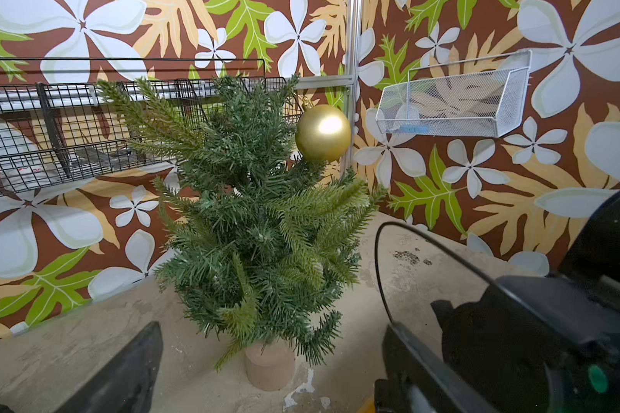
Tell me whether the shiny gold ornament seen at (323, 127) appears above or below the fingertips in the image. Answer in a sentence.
In the image, the shiny gold ornament seen at (323, 127) is above the fingertips.
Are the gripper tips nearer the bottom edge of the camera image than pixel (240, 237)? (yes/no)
Yes.
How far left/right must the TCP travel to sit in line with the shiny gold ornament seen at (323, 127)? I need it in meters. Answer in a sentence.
It's 0.048 m to the right.
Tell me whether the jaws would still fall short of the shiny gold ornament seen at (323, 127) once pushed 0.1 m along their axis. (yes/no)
yes
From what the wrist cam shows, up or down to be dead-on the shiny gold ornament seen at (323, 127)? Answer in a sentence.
Shift up.
